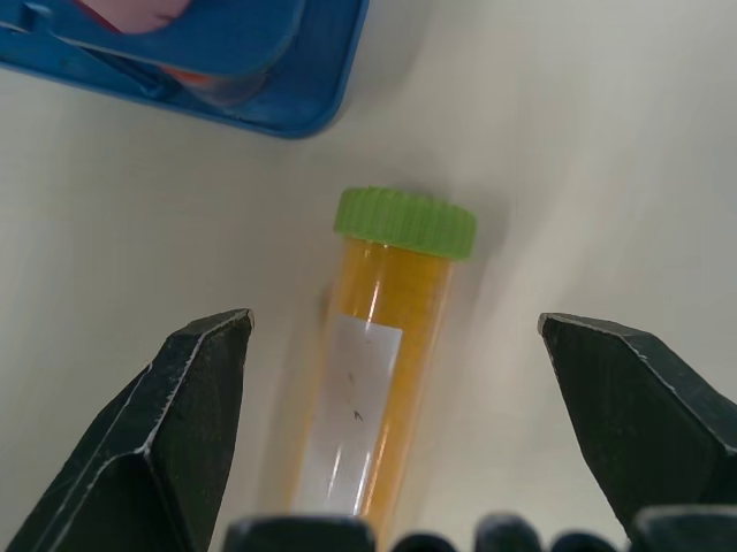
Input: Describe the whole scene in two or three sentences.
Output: Seen from a gripper's camera, a yellow-orange tube with a ridged green cap and a white label lies on a pale surface. Dark gripper jaws reach in from the left and right. Part of a blue plastic object, with something pinkish in it, shows at the top left.
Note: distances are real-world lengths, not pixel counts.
Input: How far are the spot at 623,495 and the spot at 366,217 from each other?
Output: 7.8 cm
Input: how far the spot at 377,109 from the spot at 171,353
Output: 10.0 cm
Input: What is the Euclidean distance between the yellow tube at 375,385 and the spot at 437,196?
Output: 6.0 cm
Input: Find which of the spot at 377,109 and the spot at 366,217 lies farther from the camera.
Output: the spot at 377,109
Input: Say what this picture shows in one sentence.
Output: A yellow-orange tube with a green cap and a white label lies on a pale surface between two dark gripper jaws.
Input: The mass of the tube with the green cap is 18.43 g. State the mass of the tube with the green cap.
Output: The tube with the green cap has a mass of 18.43 g.
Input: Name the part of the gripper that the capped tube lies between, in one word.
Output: Jaws
